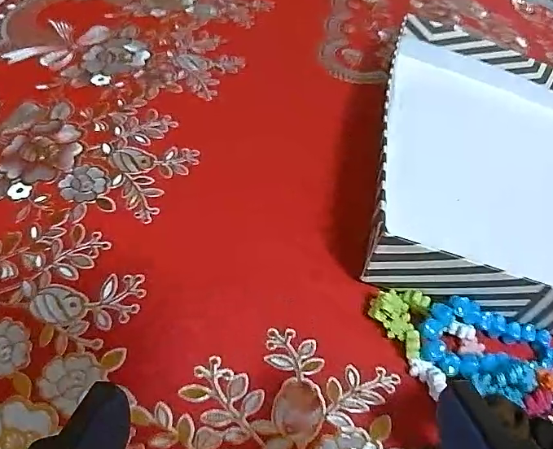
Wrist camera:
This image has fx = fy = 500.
**Question:** For the surface at 359,234 and the surface at 268,44, which is farther from the camera?
**Answer:** the surface at 268,44

**Question:** Between the surface at 247,189 and the surface at 176,67, which is at greater depth?
**Answer:** the surface at 176,67

**Question:** Let me know the depth of the surface at 242,162. I need it in centimetres. Round it.
**Answer:** 27 centimeters

**Question:** Tell me how far into the scene the surface at 319,224 sits, measured from the camera. I need it in centimetres. Round it.
**Answer:** 25 centimeters

**Question:** Estimate the camera's range to the surface at 24,190. I need it in centimetres. Round it.
**Answer:** 24 centimeters

